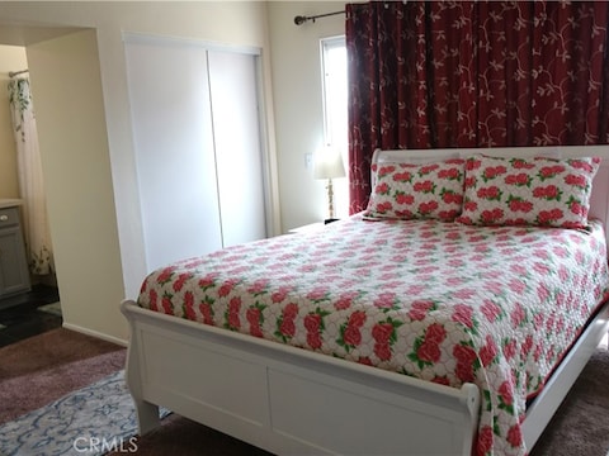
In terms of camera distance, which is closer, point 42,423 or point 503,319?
point 503,319

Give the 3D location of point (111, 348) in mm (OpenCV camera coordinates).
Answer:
(-1199, 751, 3566)

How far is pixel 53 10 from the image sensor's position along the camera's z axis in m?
3.09

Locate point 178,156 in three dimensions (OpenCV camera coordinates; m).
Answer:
(-0.85, -0.48, 3.89)

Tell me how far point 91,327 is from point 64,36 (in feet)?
6.06

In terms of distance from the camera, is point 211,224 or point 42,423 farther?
point 211,224

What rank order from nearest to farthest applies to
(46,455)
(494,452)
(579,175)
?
1. (494,452)
2. (46,455)
3. (579,175)

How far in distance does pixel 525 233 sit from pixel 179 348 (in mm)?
1726

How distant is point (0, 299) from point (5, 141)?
1.33m

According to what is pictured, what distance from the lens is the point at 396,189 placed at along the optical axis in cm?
348

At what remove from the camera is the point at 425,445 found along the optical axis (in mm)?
1694

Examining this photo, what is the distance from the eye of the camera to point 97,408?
2.78 meters

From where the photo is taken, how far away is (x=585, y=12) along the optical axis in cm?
317

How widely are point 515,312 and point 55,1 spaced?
279 centimetres

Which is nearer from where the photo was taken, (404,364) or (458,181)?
(404,364)

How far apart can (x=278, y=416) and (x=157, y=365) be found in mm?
663

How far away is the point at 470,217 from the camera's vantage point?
10.4 feet

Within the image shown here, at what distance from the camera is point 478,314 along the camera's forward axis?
1.75 m

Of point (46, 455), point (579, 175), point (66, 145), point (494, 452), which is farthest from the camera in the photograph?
point (66, 145)

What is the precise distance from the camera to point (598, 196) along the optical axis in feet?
10.5

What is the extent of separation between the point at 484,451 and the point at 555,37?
8.41 ft

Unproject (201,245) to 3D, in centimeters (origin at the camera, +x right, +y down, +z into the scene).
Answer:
(-74, 12, 413)

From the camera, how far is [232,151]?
170 inches
